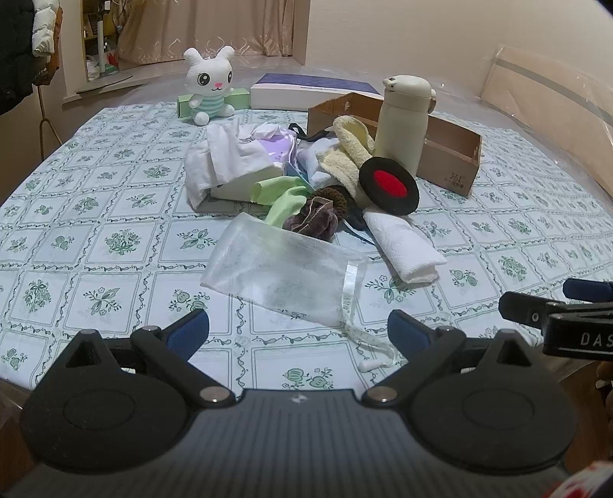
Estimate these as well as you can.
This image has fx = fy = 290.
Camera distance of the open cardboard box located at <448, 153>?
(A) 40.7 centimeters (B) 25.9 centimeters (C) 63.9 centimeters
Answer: (A) 40.7 centimeters
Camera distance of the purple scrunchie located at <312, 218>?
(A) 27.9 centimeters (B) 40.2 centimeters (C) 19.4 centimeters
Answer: (A) 27.9 centimeters
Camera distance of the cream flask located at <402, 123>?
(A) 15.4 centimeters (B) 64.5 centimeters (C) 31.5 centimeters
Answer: (C) 31.5 centimeters
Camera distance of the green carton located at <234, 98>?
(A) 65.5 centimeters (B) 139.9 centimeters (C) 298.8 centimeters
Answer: (A) 65.5 centimeters
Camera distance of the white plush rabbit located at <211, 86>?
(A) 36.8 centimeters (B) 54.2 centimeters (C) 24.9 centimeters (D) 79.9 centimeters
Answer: (B) 54.2 centimeters
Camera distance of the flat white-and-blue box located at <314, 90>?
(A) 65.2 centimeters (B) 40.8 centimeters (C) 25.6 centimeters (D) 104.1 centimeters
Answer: (A) 65.2 centimeters
